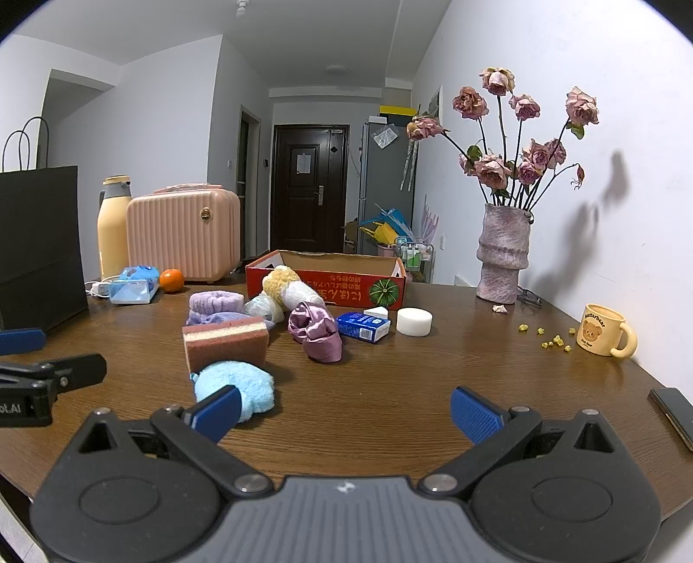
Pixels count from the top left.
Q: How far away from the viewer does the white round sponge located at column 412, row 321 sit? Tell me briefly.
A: Close to 0.52 m.
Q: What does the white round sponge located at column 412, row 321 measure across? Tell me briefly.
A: I'd put it at 0.06 m.
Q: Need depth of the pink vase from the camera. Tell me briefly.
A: About 0.68 m from the camera.
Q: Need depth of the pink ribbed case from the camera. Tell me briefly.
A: That's 0.70 m.
